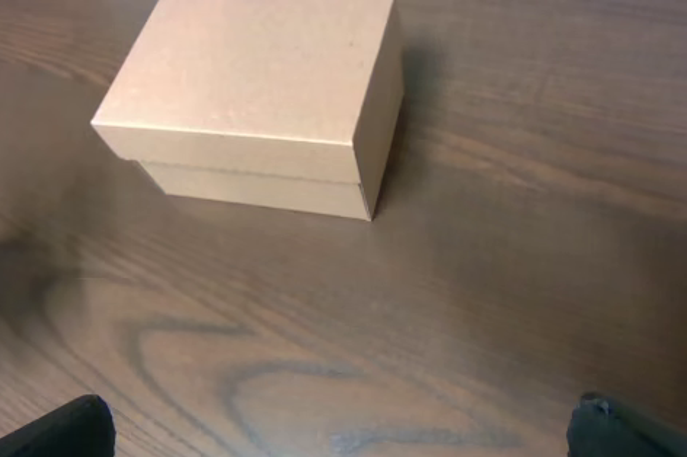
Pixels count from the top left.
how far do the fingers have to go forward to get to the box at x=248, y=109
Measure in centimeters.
24.2cm along the approach axis.
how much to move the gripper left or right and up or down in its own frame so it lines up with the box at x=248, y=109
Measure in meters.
The sideways and vertical offset from the gripper's axis to the box at x=248, y=109 is 0.058m to the left and 0.033m up.
